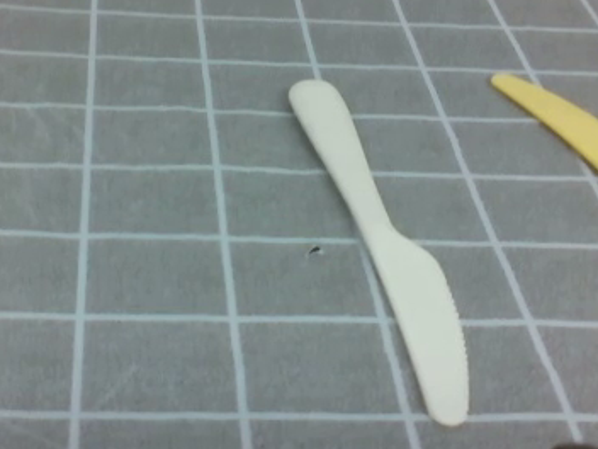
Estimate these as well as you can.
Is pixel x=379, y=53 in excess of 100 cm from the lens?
no
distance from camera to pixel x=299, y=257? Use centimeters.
36.1
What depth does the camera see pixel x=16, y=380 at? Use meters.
0.301
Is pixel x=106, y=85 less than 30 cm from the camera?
no
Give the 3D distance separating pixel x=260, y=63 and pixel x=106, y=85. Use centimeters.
7.1
